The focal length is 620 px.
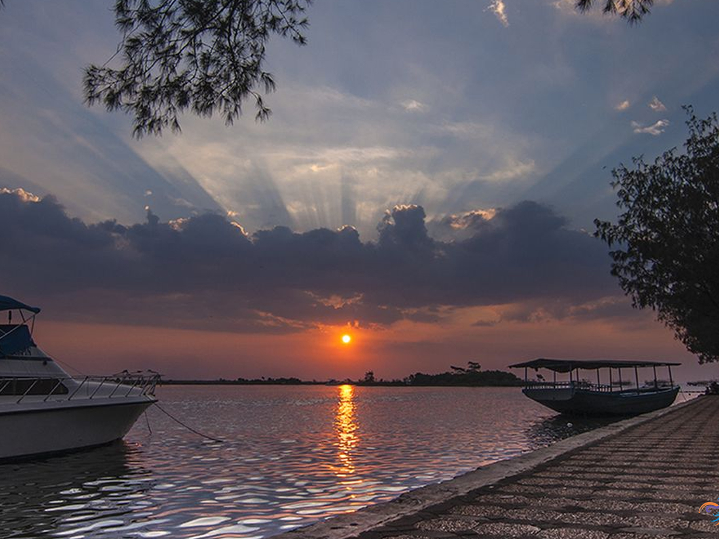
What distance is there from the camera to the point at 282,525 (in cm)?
1080

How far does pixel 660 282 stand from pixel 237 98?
2442cm

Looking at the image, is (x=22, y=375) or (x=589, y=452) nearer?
(x=589, y=452)

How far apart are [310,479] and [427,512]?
1059 cm

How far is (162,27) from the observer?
371 inches

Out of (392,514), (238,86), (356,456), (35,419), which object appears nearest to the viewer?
(392,514)

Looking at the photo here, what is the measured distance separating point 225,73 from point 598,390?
48.4 m

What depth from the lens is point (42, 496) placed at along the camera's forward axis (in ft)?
47.2

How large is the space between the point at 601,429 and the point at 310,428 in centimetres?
2437

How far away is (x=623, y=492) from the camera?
27.4 ft

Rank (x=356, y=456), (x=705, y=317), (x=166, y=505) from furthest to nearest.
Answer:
(x=705, y=317)
(x=356, y=456)
(x=166, y=505)

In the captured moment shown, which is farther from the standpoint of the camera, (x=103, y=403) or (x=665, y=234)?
(x=665, y=234)

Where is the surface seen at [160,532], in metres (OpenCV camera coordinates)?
(-3.51, 4.61, 10.75)

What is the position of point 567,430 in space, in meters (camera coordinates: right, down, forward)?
(12.17, 9.45, 36.40)

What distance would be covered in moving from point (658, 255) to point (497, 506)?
78.1ft

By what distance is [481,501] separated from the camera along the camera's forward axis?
7.55 meters

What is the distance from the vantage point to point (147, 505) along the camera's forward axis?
43.8 feet

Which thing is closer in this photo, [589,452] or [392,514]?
[392,514]

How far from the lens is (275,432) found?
117 feet

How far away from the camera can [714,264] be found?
26666mm

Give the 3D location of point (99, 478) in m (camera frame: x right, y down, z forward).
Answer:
(-7.26, 5.82, 17.02)

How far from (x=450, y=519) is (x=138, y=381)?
828 inches

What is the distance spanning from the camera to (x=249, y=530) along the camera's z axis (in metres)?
10.5
